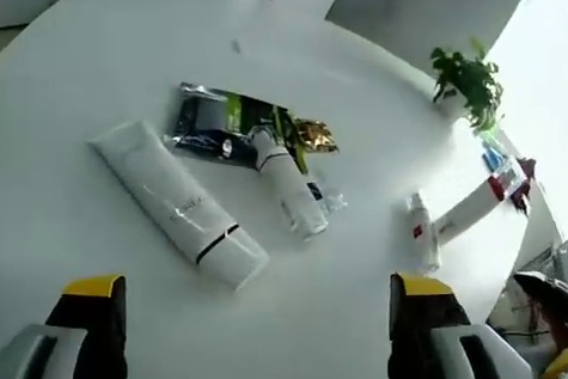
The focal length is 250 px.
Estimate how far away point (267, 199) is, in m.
0.246
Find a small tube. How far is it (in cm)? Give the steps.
Location: (275, 164)
Edges: (274, 190), (301, 174)
Apparent span = √((301 − 274)² + (190 − 174)²) = 31 px
Physical span ≈ 3.0 cm
Distance from the camera = focal length × physical span ÷ apparent span = 250 × 3.0 ÷ 31 = 24.2 cm
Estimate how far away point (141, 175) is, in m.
0.195
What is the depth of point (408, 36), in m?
2.197
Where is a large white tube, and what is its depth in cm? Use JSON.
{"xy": [188, 214], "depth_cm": 17.8}
